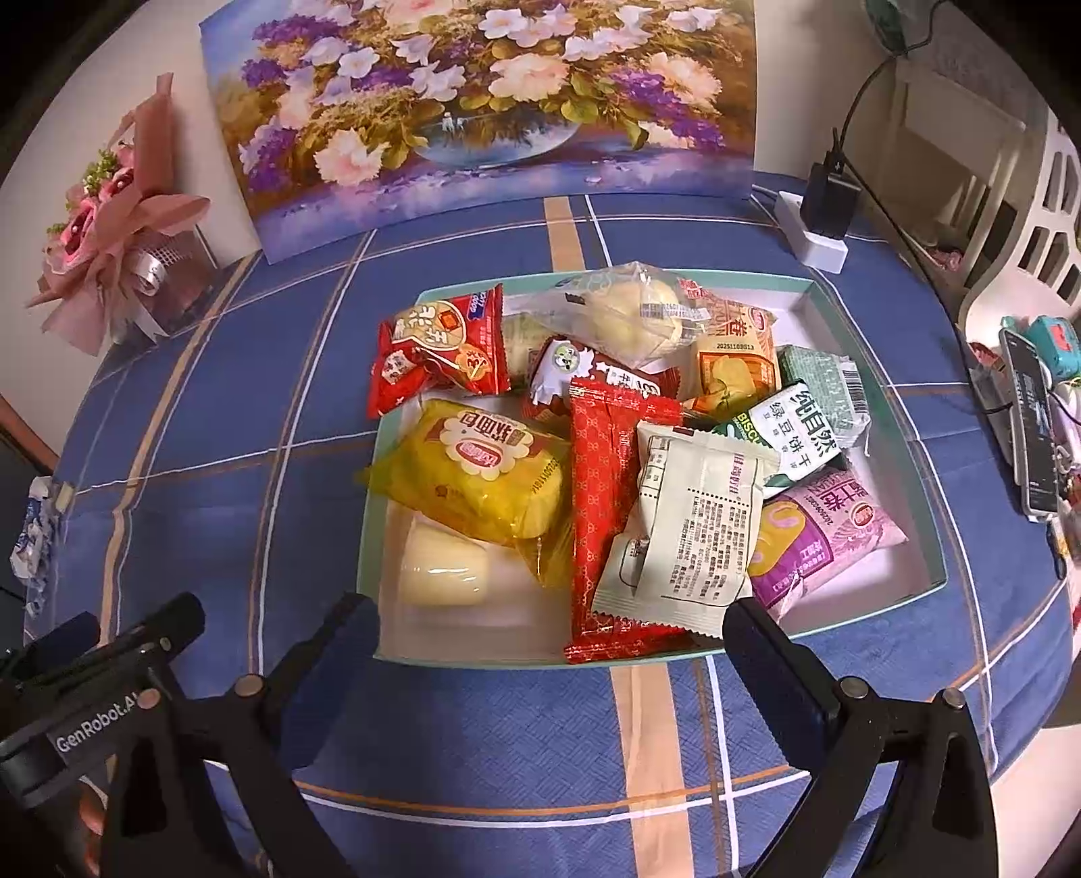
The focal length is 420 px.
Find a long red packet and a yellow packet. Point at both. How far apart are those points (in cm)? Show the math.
Long red packet: pixel (606, 412), depth ≈ 18.3 cm
Yellow packet: pixel (490, 477), depth ≈ 17.3 cm
Difference in the image plane ≈ 5.8 cm
Depth difference = 18.3 - 17.3 = 1.0 cm
Total distance = √(difference in the image plane² + depth difference²) = √(5.8² + 1.0²) = 5.9 cm
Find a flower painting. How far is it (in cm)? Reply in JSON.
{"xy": [362, 150], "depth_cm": 30.9}
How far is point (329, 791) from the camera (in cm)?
14.6
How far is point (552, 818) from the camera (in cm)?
13.9
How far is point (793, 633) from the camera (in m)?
0.165
